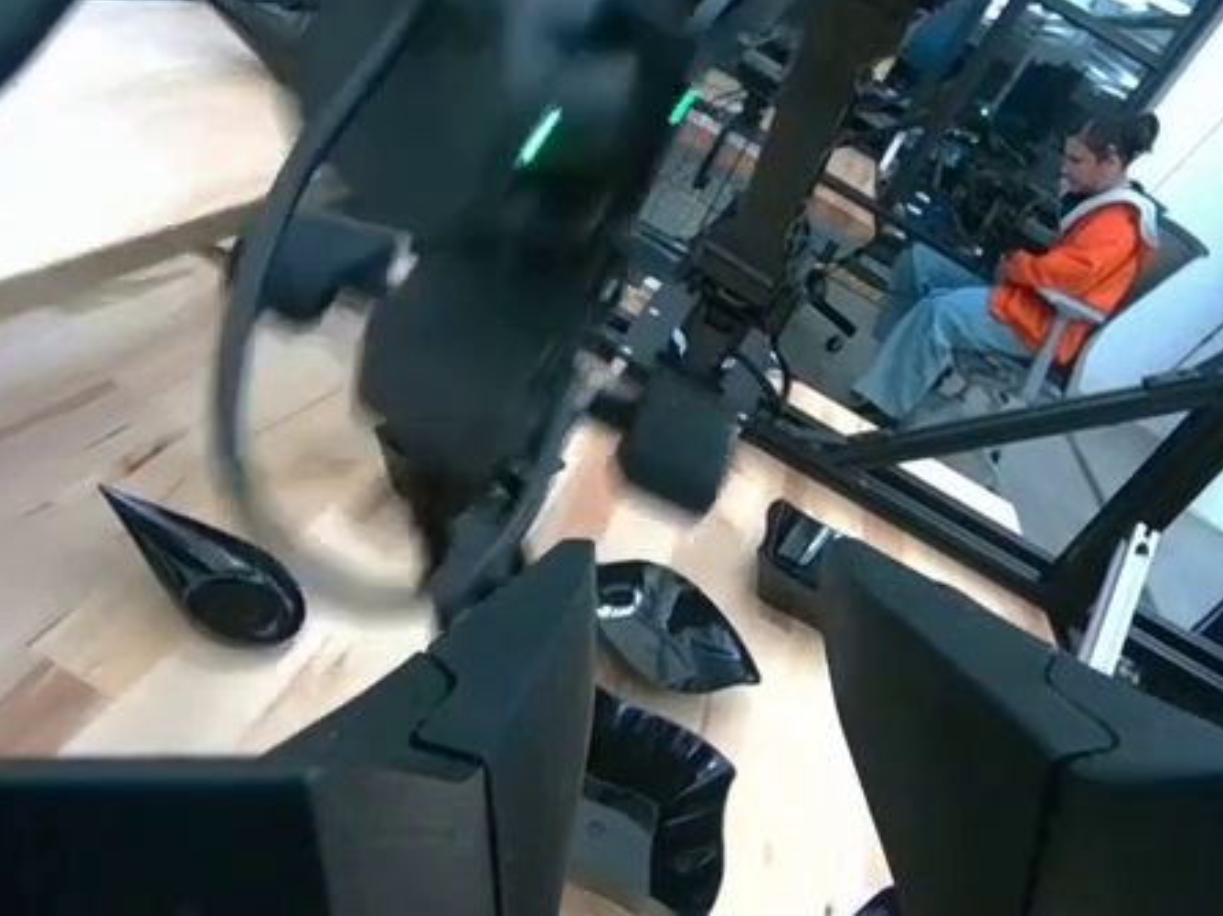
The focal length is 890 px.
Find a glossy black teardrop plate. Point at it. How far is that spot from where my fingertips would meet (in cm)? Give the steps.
Where the fingertips would meet: pixel (716, 587), depth ≈ 11.0 cm
Glossy black teardrop plate: pixel (234, 591), depth ≈ 37.0 cm
Ahead = object depth − fingertip depth = 37.0 − 11.0 = 26.0 cm
Right of the fingertips ≈ -17.7 cm
Down from the fingertips ≈ 4.7 cm
Distance = √(ahead² + right² + down²) = √(26.0² + (-17.7)² + 4.7²) = 31.8 cm
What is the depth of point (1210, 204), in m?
3.69
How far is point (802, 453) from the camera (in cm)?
72.6
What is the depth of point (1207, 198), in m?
3.70
